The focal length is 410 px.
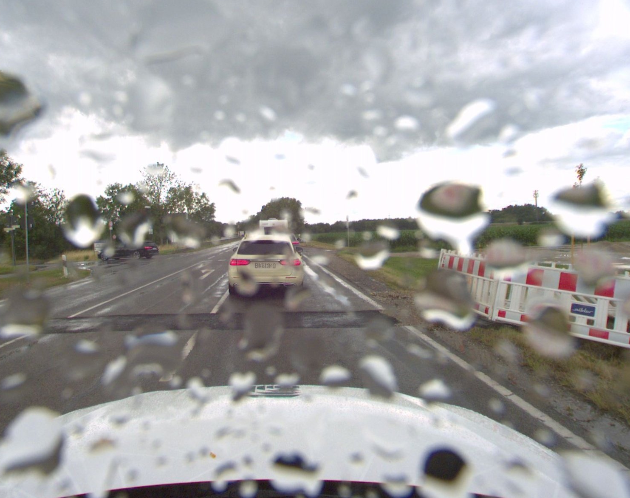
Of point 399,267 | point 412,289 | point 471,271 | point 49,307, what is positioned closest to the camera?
point 471,271

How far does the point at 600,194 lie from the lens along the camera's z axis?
1443 centimetres

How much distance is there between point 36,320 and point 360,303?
645 cm

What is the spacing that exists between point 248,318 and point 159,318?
2.28m

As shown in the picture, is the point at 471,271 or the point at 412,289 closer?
the point at 471,271

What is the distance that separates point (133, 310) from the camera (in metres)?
8.05

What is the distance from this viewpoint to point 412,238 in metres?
39.9

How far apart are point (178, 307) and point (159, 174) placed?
166ft

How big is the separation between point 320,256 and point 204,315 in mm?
19102

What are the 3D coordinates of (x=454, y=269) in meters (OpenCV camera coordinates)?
(2.58, 0.37, 8.36)

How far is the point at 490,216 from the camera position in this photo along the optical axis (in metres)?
20.3

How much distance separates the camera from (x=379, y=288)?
38.6 feet

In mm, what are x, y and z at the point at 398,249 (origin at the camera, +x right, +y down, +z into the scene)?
(7233, 27, 38816)

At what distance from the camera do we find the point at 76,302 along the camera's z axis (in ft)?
30.9

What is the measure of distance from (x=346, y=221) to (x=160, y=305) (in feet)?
72.1

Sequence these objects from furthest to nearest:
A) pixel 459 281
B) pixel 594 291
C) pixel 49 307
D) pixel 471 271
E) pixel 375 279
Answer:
pixel 375 279
pixel 49 307
pixel 459 281
pixel 471 271
pixel 594 291

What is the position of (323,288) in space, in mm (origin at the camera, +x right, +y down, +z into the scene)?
(128, 1027, 11097)

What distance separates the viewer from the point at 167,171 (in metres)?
53.7

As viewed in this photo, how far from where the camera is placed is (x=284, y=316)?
9127 mm

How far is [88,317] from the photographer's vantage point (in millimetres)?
7553

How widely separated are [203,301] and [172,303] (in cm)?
69

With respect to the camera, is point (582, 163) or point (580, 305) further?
point (582, 163)
